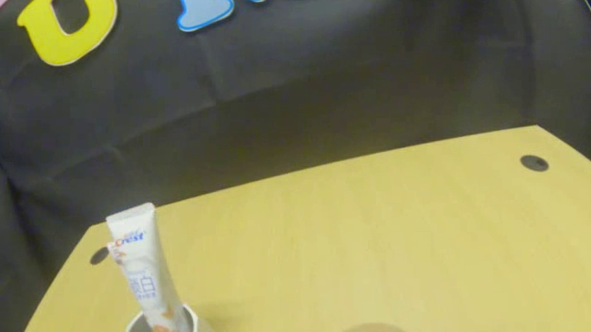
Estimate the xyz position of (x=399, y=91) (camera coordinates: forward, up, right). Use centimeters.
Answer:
(50.2, 16.2, 18.9)

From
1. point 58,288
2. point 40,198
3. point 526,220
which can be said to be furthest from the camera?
point 40,198

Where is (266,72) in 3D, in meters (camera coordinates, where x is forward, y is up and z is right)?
(0.500, 0.193, -0.049)

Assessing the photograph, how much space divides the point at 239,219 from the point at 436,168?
357 millimetres

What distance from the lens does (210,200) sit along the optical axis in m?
0.590

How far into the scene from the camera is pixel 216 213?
1.750 ft

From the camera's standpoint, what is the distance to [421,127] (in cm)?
53.2

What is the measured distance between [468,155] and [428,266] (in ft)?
0.953

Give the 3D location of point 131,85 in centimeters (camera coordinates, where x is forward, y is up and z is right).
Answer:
(52.4, 21.0, -33.2)

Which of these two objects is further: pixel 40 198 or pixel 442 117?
pixel 40 198

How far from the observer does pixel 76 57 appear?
19.57 inches

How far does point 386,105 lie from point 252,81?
0.807 feet

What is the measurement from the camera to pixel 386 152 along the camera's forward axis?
0.557 m

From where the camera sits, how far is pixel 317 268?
1.099 feet

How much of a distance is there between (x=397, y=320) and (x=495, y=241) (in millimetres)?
169

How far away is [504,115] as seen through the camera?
1.650 feet

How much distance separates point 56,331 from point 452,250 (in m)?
0.643

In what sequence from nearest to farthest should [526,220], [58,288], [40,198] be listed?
[526,220], [58,288], [40,198]

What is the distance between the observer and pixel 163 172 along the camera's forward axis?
0.603 m

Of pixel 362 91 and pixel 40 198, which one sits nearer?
pixel 362 91

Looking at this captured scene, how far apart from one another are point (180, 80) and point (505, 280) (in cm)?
61.9

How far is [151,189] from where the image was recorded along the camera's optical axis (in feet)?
2.055

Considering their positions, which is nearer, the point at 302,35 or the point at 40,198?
the point at 302,35
